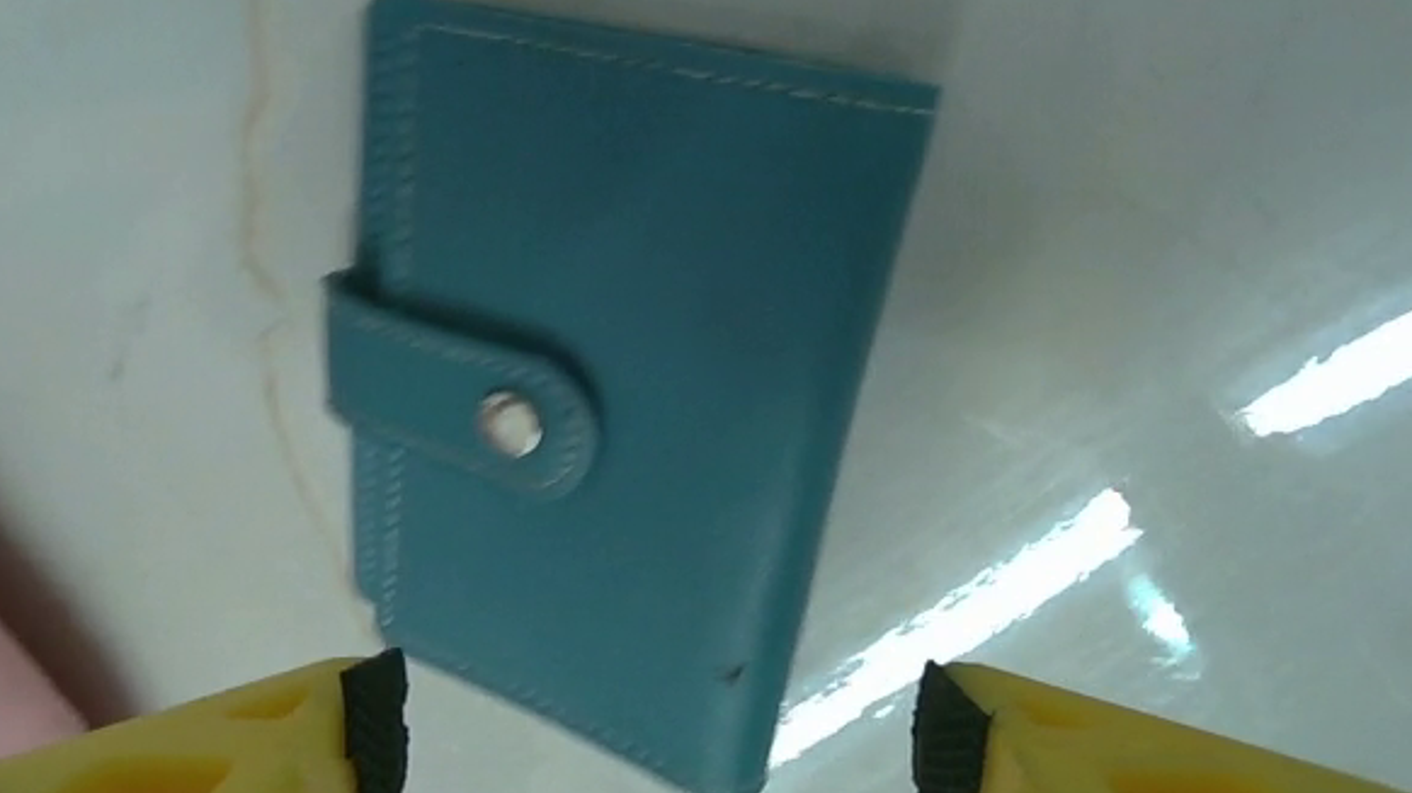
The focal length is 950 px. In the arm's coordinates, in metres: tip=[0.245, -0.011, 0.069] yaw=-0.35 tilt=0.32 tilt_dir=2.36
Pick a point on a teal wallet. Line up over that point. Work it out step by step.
Teal wallet: pixel (632, 440)
Spot straight below the gripper: (735, 543)
Gap right in the picture ≈ -0.014 m
Gap up in the picture ≈ 0.013 m
Picture right, in the arm's axes = (cos(yaw), sin(yaw)) = (cos(-0.35), sin(-0.35)) = (0.939, -0.343)
Picture up, in the arm's axes = (-sin(yaw), cos(yaw)) = (0.343, 0.939)
Move = gap right × picture right + gap up × picture up = -0.014 × (0.939, -0.343) + 0.013 × (0.343, 0.939) = (-0.009, 0.017) m
Target = tip + move = (0.245, -0.011) + (-0.009, 0.017) = (0.236, 0.006) m
Length of the move = √((-0.009)² + 0.017²) = 0.019 m
Lined up before moving (within 0.02 m)? 0.019 < 0.02, so yes
